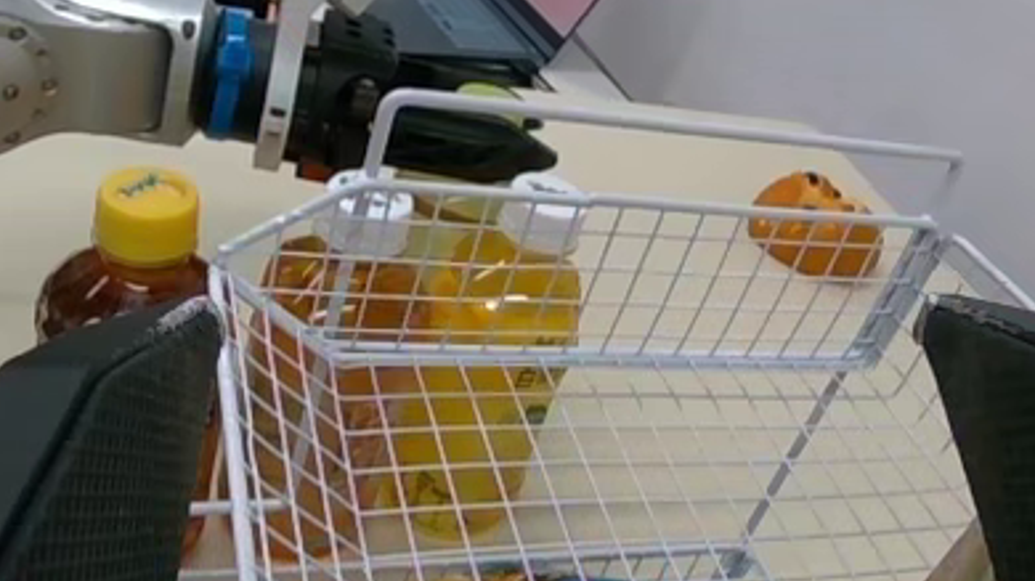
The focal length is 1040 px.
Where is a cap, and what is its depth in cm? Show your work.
Location: (149, 202)
Endpoints: (94, 217), (197, 217)
Apparent size = 197 − 94 = 103 px
Physical size ≈ 2.9 cm
Distance = focal length × physical size / apparent size = 1040 × 2.9 / 103 = 29.3 cm
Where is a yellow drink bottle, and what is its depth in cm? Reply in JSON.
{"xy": [508, 293], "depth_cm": 35.8}
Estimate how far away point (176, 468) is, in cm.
8.7
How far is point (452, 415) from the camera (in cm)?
38.2
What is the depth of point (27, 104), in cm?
34.8
